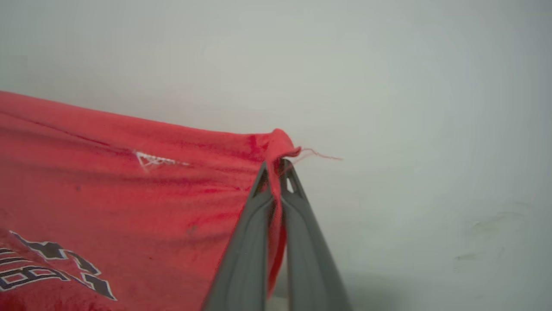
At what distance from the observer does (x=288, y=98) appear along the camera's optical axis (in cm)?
26.2

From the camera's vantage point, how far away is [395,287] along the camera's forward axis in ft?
1.44

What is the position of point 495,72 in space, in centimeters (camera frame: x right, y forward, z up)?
(27.3, 24.5, 10.0)

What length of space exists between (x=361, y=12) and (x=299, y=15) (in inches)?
2.77

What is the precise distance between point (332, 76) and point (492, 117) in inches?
8.85

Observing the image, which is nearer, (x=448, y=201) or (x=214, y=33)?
(x=214, y=33)

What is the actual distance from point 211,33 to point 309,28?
108mm

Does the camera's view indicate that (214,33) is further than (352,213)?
No

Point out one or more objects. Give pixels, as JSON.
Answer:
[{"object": "loose thread", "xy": [316, 153]}]

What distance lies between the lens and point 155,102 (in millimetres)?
278

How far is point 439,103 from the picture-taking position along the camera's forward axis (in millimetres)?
250

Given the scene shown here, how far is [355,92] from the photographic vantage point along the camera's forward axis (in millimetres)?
252

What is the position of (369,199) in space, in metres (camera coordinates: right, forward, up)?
(0.149, 0.330, -0.073)

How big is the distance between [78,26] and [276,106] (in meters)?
0.26

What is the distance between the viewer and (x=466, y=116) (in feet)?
0.84

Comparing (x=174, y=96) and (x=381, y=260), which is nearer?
(x=174, y=96)

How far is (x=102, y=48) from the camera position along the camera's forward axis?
24.8cm

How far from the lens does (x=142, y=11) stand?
22.5cm
